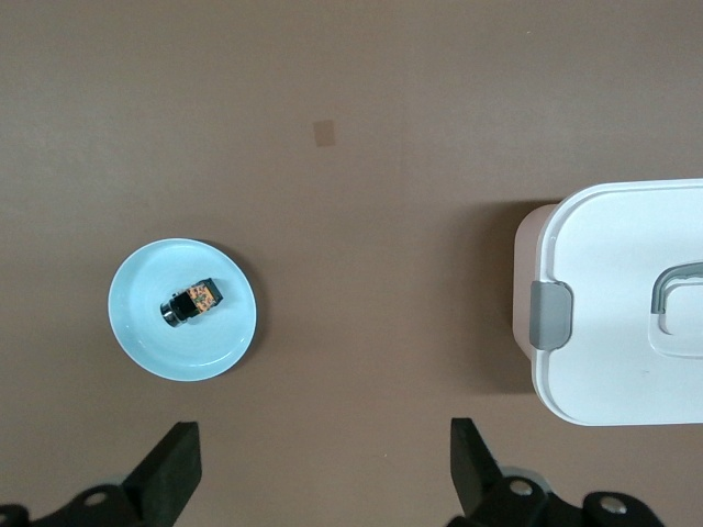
the orange switch at column 193, row 302 depth value: 0.520 m
true distance the orange switch at column 193, row 302 to the blue plate at column 141, row 329: 0.099 m
the blue plate at column 141, row 329 camera range: 0.555 m
